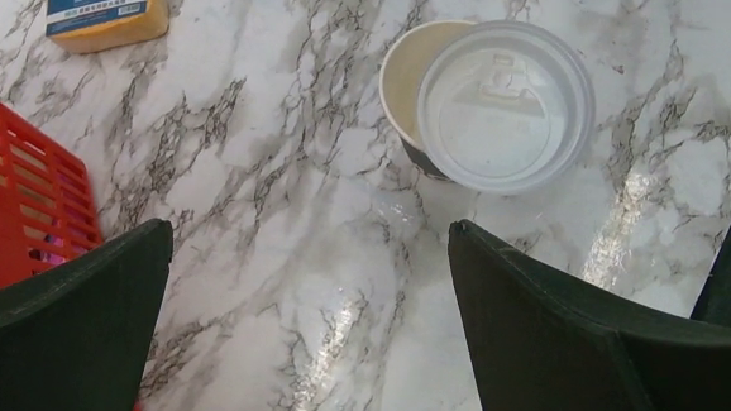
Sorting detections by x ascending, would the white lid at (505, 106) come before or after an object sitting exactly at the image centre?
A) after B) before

A)

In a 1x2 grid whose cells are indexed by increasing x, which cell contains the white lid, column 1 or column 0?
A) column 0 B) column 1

B)

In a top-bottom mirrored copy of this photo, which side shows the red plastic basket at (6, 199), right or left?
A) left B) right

A)

